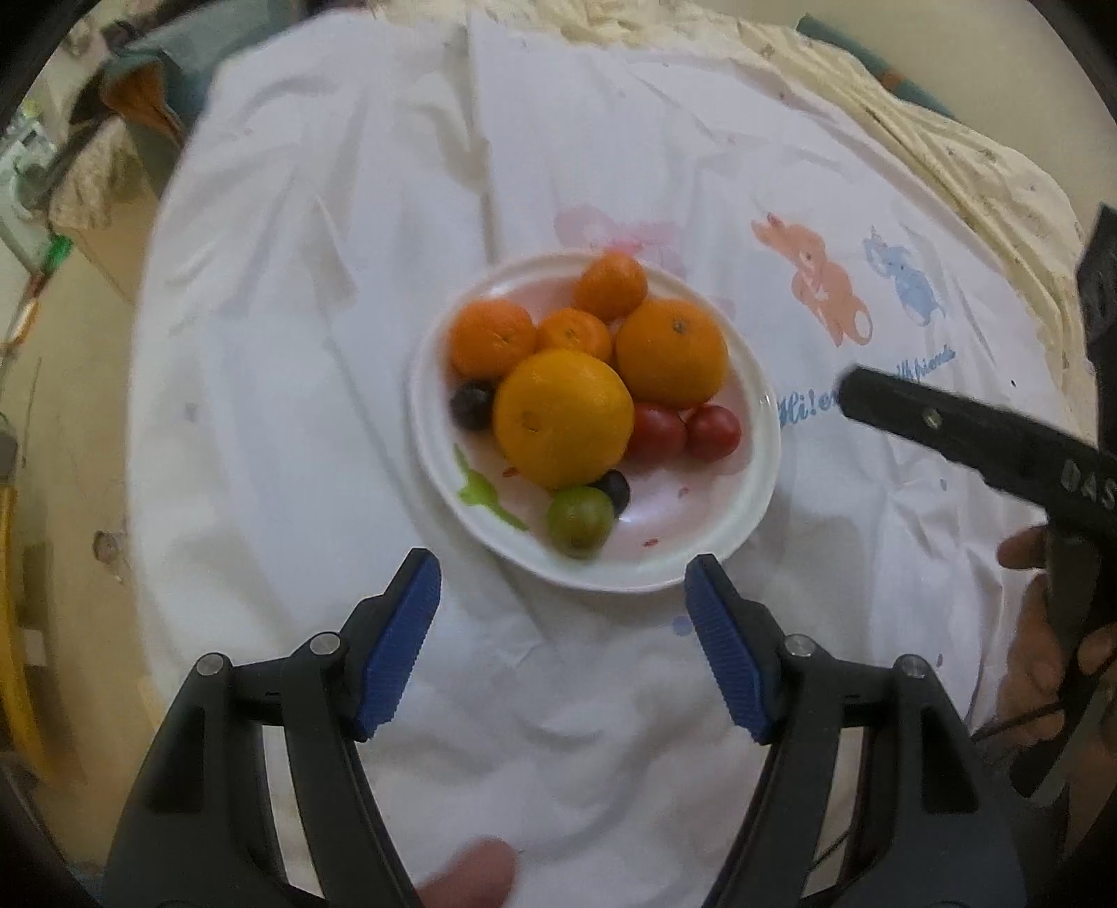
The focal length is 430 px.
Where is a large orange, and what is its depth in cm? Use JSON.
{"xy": [564, 408], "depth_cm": 17.3}
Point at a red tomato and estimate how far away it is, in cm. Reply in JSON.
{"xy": [711, 427], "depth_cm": 21.5}
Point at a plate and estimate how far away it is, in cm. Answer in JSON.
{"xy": [688, 508], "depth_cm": 21.8}
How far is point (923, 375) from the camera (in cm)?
28.1
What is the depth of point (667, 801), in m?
0.151
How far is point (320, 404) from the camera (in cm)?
19.0
